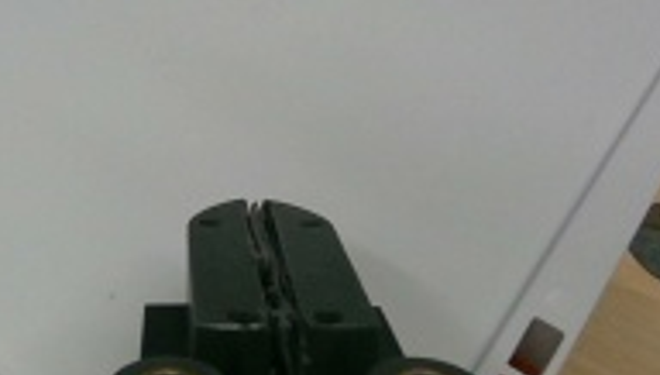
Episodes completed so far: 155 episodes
I need to know if the point at [558, 362] is closer than 9.4 in to the camera. Reply YES or NO.
Answer: YES.
Work out how far the point at [152, 25] is from the camera's viewpoint. I need it in inches.
Answer: Approx. 6.0 in.
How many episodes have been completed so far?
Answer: 155 episodes
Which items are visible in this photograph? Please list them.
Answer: Black gripper jaws, pale flat surface, small dark reddish rectangle, light brown surface, dark object at right edge
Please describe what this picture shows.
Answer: The picture shows a black two-jaw gripper over a plain whitish-grey surface, with a light brown surface beyond its edge at the lower right.
Could you check which is nearer to the camera, the point at [647, 135] or the point at [204, 369]?
Answer: The point at [204, 369].
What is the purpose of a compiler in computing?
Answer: A compiler translates source code written in a programming language into a form that a computer can execute, such as machine code.
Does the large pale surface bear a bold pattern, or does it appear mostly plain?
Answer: The large pale surface appears mostly plain, without any bold pattern.
